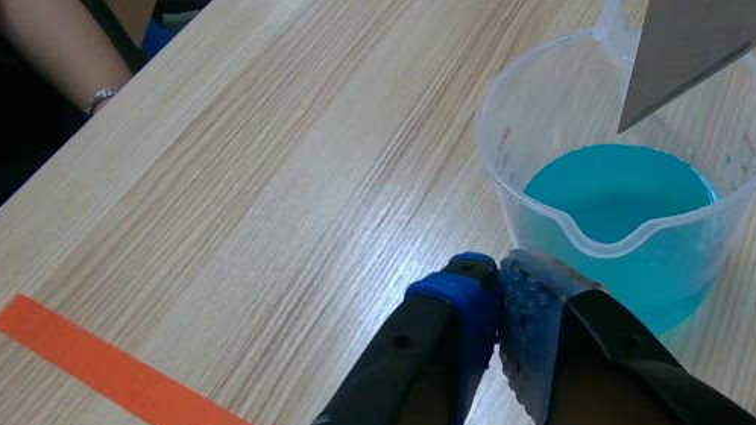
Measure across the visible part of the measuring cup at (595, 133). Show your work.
Physical size ≈ 9.1 cm
Opposite edges: (497, 78), (742, 216)
Size in pixels = √((742 − 497)² + (216 − 78)²) = 281 px
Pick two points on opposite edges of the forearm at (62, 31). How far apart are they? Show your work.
Physical size ≈ 7.7 cm
Opposite edges: (30, 61), (85, 10)
Size in pixels = √((85 − 30)² + (61 − 10)²) = 75 px
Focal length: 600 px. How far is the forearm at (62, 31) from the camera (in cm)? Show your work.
Distance from the camera = focal length × physical size / size in pixels = 600 × 7.7 / 75 = 61.6 cm
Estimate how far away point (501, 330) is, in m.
0.124
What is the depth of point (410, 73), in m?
0.347
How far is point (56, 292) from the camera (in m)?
0.301
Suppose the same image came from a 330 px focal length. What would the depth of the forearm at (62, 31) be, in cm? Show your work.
Distance from the camera = focal length × physical size / size in pixels = 330 × 7.7 / 75 = 33.9 cm
